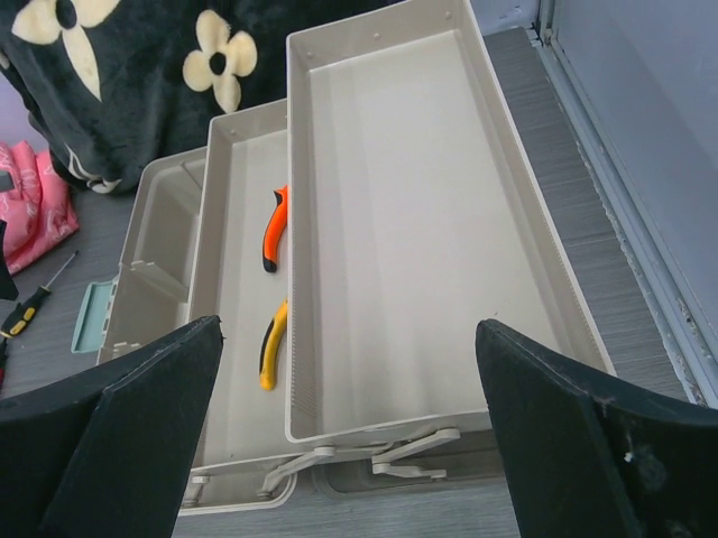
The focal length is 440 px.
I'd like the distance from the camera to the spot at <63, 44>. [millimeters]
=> I'd estimate 539 millimeters.
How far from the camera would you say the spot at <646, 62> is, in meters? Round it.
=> 0.48 meters or so.
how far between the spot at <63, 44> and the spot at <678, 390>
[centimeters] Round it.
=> The distance is about 78 centimeters.
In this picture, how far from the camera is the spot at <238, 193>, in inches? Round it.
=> 19 inches or so.
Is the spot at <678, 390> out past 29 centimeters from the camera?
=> Yes
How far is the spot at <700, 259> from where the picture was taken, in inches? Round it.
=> Close to 18 inches.
